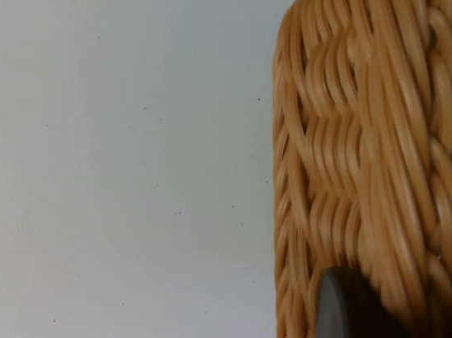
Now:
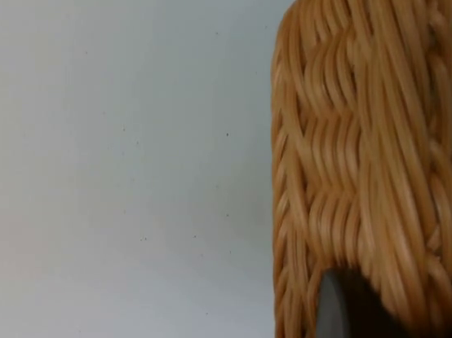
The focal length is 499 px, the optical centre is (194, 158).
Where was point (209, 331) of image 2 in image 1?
[255, 298]
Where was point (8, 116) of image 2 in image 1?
[28, 108]
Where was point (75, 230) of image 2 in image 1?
[106, 211]
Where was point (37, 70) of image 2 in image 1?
[49, 61]
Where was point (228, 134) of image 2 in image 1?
[256, 99]
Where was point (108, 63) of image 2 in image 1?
[120, 44]
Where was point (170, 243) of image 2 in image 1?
[204, 216]
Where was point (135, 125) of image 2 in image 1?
[155, 101]
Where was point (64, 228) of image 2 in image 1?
[95, 209]
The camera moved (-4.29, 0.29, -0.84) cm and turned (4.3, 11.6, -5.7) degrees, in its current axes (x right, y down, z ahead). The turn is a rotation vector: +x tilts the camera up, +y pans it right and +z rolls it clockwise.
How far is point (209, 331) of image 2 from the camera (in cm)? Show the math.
Same point in image 1: (255, 298)
Lens distortion: small
With the camera's turn undone = (255, 298) rotated by (-4.3, -11.6, 5.7) degrees = (137, 340)
Shift in x = 137 - 209 = -72 px
Pixels from centre = 137 - 194 = -57 px
Depth = (focal length * move right - pixels from centre * move ahead) / shift = (499 * (-4.29) - (-57) * (-0.84)) / (-72) = (-2140.71 - 47.88) / (-72) = -2188.59 / (-72) = 30.4 cm
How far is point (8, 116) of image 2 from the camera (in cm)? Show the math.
Same point in image 1: (28, 108)
Lens distortion: small
With the camera's turn undone = (28, 108) rotated by (-4.3, -11.6, 5.7) degrees = (-88, 120)
Shift in x = -88 - 8 = -96 px
Pixels from centre = -88 - 194 = -282 px
Depth = (focal length * move right - pixels from centre * move ahead) / shift = (499 * (-4.29) - (-282) * (-0.84)) / (-96) = (-2140.71 - 236.88) / (-96) = -2377.59 / (-96) = 24.8 cm
